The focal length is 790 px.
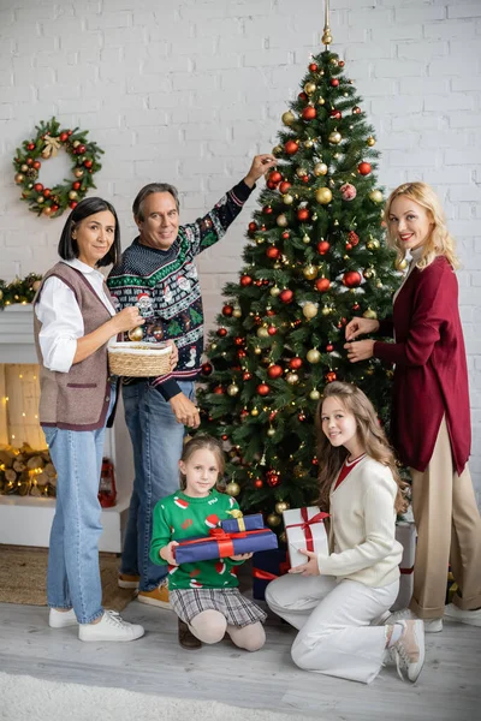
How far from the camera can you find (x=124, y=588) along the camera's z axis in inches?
142

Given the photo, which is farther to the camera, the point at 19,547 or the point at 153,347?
the point at 19,547

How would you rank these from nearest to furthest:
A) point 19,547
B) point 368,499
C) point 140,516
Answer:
1. point 368,499
2. point 140,516
3. point 19,547

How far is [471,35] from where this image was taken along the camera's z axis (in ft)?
12.2

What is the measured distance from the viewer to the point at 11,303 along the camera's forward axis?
4078 millimetres

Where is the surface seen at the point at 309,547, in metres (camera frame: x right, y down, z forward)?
(0.25, 0.67, 2.82)

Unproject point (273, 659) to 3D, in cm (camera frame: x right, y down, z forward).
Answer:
(12, 109, 288)

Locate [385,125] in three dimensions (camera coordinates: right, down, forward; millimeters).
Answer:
(710, -1152, 3852)

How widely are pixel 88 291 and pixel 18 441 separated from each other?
1935 millimetres

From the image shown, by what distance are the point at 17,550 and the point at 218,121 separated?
2488 mm

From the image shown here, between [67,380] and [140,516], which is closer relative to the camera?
[67,380]

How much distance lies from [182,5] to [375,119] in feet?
3.86

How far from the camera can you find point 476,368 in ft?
12.7

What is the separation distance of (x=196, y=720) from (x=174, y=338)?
4.81 feet

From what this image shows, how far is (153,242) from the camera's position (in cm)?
324

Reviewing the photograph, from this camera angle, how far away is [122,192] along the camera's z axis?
4.21 meters

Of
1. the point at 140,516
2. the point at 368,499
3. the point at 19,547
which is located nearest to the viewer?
the point at 368,499

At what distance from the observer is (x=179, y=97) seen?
4082mm

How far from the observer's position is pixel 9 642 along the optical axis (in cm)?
306

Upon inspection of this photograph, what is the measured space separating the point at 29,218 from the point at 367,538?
2.69m

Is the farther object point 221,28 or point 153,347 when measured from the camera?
point 221,28

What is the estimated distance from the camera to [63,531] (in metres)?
3.07

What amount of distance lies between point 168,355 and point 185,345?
33 cm
